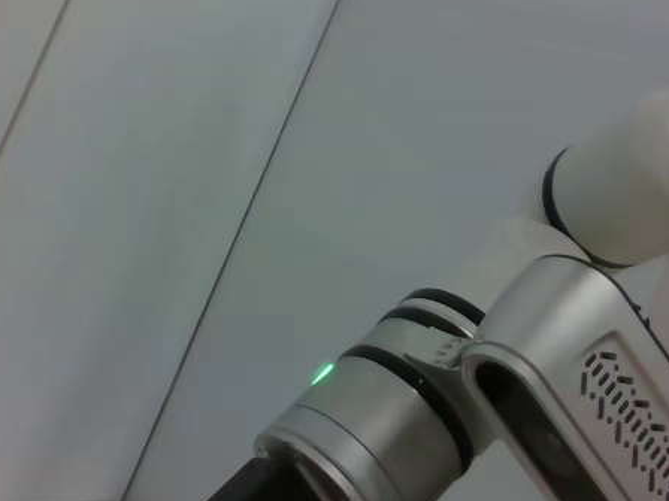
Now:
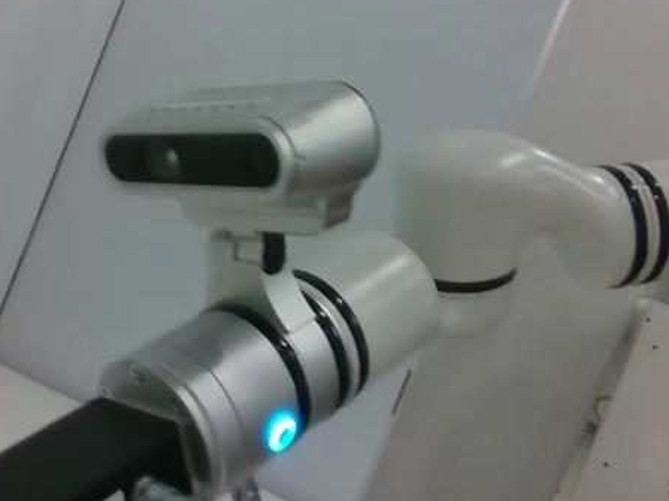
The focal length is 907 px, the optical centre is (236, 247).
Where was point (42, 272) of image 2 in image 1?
[180, 422]
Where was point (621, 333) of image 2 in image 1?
out of view
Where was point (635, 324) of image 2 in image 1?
out of view
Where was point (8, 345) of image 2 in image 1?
[144, 494]
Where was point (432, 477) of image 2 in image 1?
out of view
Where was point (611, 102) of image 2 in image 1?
out of view
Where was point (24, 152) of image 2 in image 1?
[170, 307]
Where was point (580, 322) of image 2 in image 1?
out of view
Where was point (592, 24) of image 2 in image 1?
out of view
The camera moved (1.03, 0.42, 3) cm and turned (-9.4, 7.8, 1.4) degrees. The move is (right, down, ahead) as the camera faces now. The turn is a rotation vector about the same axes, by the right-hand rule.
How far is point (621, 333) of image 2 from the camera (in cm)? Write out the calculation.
In image 1: out of view, so can't triangulate
Depth by eye ≈ 191.4 cm
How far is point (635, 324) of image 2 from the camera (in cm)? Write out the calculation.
In image 1: out of view, so can't triangulate
Depth by eye ≈ 189.0 cm
